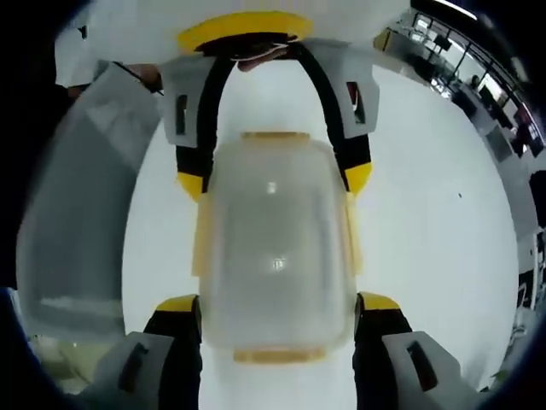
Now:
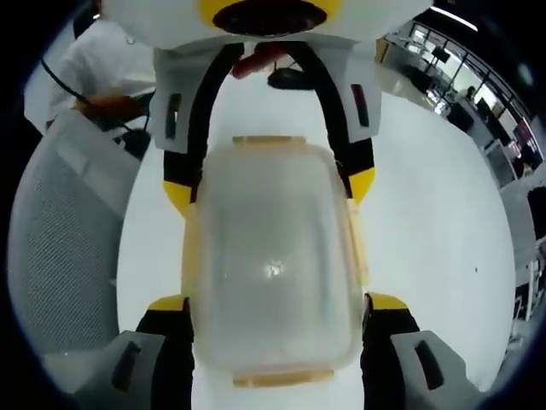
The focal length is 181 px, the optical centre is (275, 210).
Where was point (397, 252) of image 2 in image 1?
hidden
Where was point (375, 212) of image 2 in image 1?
hidden
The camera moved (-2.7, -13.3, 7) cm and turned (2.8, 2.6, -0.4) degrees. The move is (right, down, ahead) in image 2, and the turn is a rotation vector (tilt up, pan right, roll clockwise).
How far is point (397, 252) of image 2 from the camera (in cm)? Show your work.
Same point in image 1: hidden, so can't triangulate
Depth: about 18.2 cm
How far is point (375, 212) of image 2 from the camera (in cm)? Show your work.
Same point in image 1: hidden, so can't triangulate
Depth: about 20.3 cm
